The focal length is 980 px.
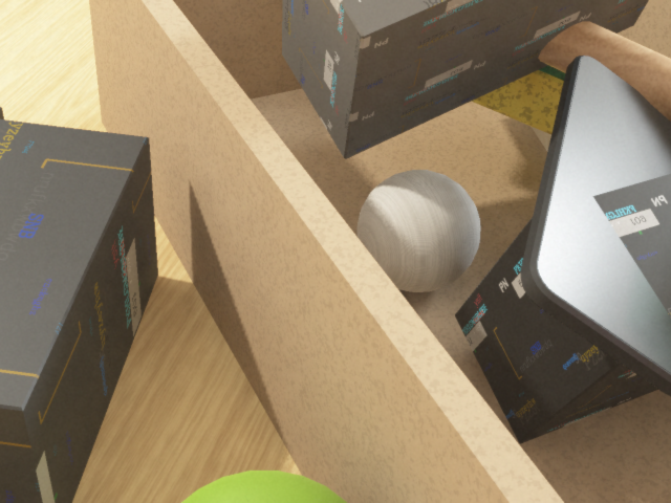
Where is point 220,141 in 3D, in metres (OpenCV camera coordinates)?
(-0.043, -0.041, 0.371)

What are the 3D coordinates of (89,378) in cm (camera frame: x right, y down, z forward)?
(-9.3, 4.8, 37.0)

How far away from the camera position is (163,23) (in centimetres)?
40.6

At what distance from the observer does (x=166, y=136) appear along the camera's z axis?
44.0cm

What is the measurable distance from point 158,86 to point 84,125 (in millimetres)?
142

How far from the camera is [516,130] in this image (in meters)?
0.58

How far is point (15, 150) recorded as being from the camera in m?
0.40

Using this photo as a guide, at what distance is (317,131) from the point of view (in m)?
0.56

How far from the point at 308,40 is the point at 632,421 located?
0.21 metres

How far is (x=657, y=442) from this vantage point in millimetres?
406

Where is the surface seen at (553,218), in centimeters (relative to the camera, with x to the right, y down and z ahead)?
(7.5, -1.1, 33.8)

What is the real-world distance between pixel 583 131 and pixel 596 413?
0.12 metres

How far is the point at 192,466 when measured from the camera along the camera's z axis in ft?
1.26

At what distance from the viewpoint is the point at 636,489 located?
38.7 cm

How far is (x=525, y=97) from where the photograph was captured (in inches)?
19.19

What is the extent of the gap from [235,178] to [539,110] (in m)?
0.19
